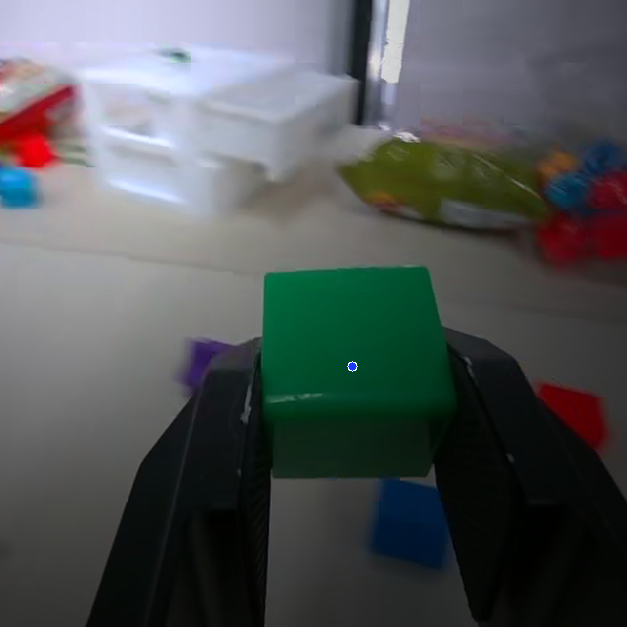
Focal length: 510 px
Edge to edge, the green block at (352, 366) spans 28mm.
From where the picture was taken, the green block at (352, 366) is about 79mm away.
